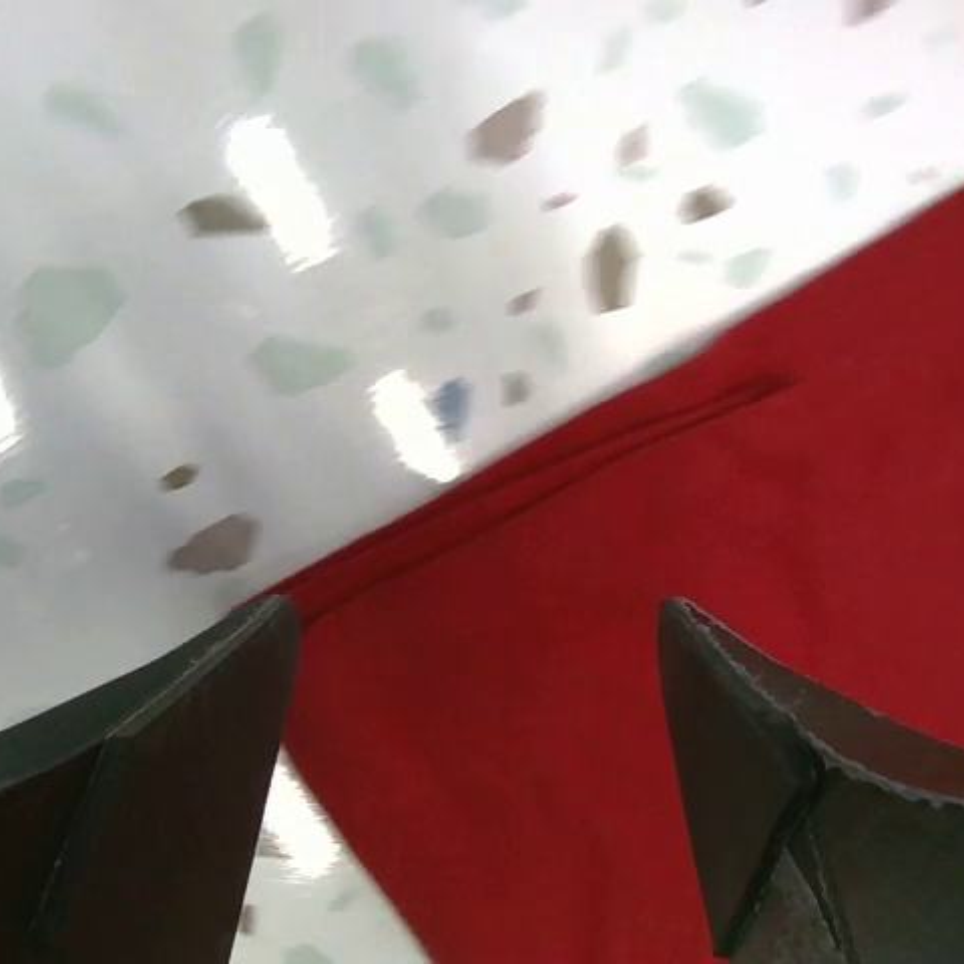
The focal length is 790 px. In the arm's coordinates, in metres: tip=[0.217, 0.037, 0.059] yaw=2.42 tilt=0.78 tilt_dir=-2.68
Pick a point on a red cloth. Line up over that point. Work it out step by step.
Red cloth: at (890, 480)
Where the gripper would land: (411, 563)
Error right in the image ~ 0.153 m
Error up in the image ~ 0.015 m
Image right, in the arm's axes = (cos(yaw), sin(yaw)) = (cos(2.42), sin(2.42)) = (-0.751, 0.661)
Image up, in the arm's axes = (-sin(yaw), cos(yaw)) = (-0.661, -0.751)
Move = error right * image right + error up * image up = 0.153 * (-0.751, 0.661) + 0.015 * (-0.661, -0.751) = (-0.125, 0.090) m
Target = tip + move = (0.217, 0.037) + (-0.125, 0.090) = (0.092, 0.127) m
Distance to move = sqrt((-0.125)**2 + 0.090**2) = 0.154 m
Lined up to begin with (within 0.02 m)? 0.154 >= 0.02, so no
